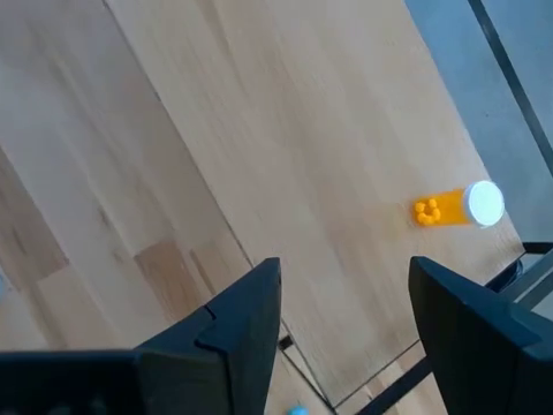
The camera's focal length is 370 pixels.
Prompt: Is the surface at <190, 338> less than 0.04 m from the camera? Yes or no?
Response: no

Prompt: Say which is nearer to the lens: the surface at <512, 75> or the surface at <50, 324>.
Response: the surface at <50, 324>

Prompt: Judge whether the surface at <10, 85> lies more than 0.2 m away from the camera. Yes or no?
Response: yes

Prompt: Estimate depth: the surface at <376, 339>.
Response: approximately 0.245 m

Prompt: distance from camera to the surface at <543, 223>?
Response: approximately 1.537 m

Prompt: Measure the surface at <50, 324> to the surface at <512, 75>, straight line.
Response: approximately 1.907 m

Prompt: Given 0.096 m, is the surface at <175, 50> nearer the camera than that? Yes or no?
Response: no

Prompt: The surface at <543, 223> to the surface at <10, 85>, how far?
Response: approximately 1.863 m

